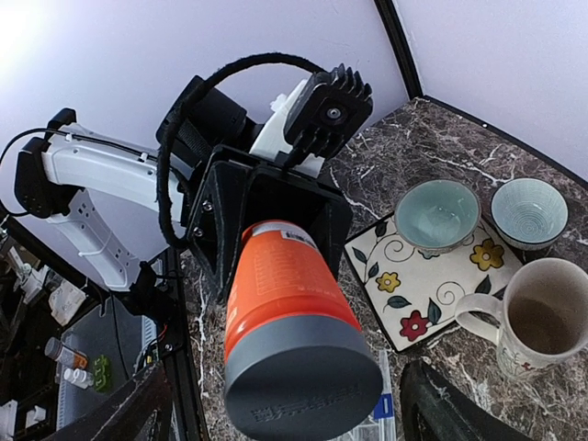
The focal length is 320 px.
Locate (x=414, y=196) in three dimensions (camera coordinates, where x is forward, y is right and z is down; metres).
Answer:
(0.424, 0.185, -0.036)

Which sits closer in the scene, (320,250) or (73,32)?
(320,250)

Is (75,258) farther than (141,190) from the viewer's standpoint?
Yes

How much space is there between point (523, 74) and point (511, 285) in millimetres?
393

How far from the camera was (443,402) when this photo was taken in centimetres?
6.8

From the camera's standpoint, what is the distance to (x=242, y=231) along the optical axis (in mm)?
162

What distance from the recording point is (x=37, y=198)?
32.1 cm

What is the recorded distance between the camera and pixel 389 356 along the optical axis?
0.364m

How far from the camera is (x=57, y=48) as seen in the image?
43.1cm

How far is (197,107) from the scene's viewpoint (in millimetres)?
240

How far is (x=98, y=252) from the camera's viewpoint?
42.4cm

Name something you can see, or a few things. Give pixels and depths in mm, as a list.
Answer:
- ribbed grey-white ceramic bowl (528,209): 353 mm
- pale green ceramic bowl (436,213): 414 mm
- square flower-patterned tile (404,289): 405 mm

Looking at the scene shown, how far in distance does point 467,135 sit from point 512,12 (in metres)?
0.263

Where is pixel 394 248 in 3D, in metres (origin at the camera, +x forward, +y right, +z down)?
(0.455, 0.165, 0.041)

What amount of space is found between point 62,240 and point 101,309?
218 mm

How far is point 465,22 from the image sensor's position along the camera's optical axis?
1.397 ft

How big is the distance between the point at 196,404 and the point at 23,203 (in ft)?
1.326

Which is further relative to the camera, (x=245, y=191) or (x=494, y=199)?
(x=494, y=199)
